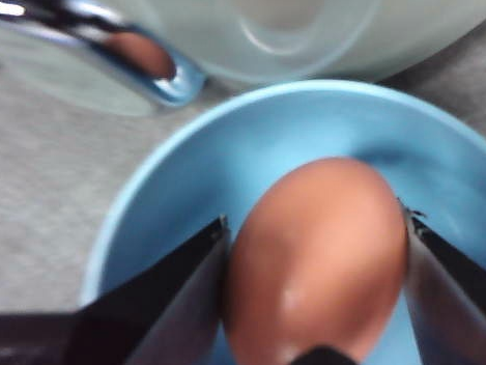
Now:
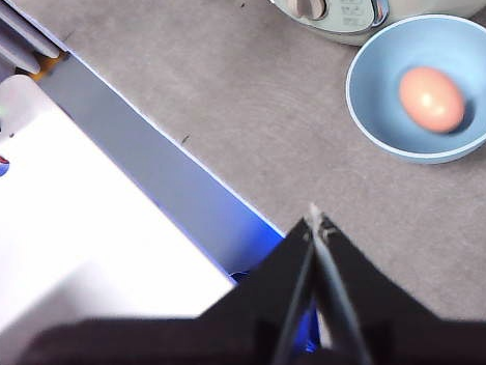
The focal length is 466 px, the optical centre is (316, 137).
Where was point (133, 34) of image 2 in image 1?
out of view
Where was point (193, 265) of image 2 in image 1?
out of view
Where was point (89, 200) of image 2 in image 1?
out of view
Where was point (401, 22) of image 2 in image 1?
[254, 96]
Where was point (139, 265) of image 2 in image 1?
out of view
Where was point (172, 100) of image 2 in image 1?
out of view
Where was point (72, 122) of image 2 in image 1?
out of view
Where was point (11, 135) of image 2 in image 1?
out of view
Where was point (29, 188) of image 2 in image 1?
out of view
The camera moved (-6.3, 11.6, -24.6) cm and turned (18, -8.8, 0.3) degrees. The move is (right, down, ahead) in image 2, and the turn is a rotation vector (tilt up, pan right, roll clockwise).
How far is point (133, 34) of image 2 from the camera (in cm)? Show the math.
Match in image 1: out of view, so can't triangulate
Depth by eye ≈ 50.9 cm
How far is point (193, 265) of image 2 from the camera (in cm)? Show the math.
Match in image 1: out of view, so can't triangulate
Depth by eye ≈ 38.5 cm
